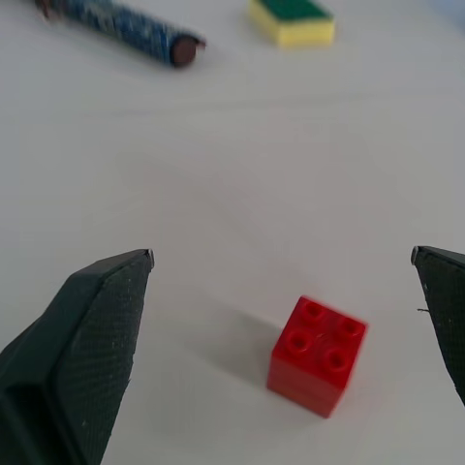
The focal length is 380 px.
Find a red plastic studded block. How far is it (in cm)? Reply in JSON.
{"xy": [318, 355], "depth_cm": 15.0}
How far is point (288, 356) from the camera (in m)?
0.150
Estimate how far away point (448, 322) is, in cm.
8.7
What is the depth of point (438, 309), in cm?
9.1
